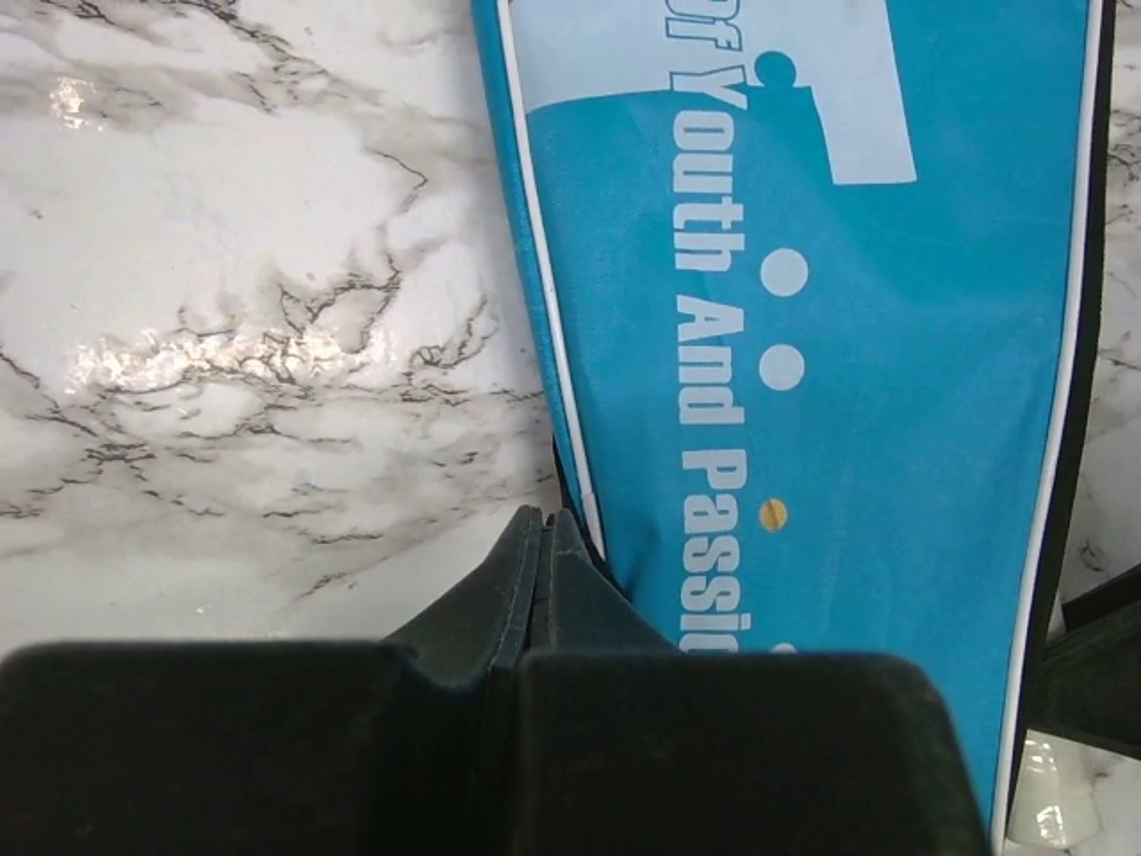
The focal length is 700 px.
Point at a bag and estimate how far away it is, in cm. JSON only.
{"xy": [806, 222], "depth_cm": 18.0}
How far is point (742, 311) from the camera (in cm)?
17.7
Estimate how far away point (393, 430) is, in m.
0.186
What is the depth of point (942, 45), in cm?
19.0
